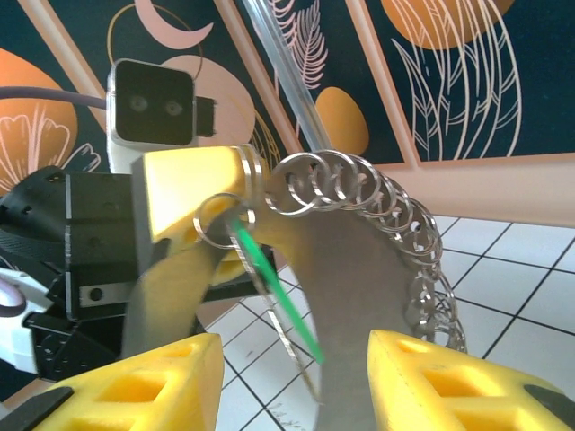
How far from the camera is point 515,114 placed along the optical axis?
53.5cm

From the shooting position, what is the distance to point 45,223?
20.8 centimetres

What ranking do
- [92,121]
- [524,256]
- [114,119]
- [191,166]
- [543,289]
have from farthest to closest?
[92,121] > [524,256] > [543,289] > [114,119] > [191,166]

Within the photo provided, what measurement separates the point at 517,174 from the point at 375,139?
301 millimetres

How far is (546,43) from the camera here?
0.457 meters

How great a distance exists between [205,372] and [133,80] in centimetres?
15.9

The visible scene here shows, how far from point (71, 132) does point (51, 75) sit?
0.103 meters

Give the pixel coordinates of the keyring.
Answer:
[397,214]

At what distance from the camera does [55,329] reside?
244 mm

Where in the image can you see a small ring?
(225, 220)

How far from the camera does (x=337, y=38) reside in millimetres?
718

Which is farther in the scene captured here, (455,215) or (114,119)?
(455,215)

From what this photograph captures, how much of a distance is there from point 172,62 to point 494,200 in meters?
0.699

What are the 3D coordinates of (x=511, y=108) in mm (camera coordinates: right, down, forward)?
(341, -169, 534)

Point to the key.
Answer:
(286, 303)

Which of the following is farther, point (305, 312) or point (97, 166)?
point (97, 166)

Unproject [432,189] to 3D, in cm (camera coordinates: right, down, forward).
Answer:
(30.6, -6.4, 74.6)

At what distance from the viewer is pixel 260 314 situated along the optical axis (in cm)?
72.1

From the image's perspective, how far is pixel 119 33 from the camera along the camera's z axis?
2.279 feet

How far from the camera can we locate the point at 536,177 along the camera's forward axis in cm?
56.1
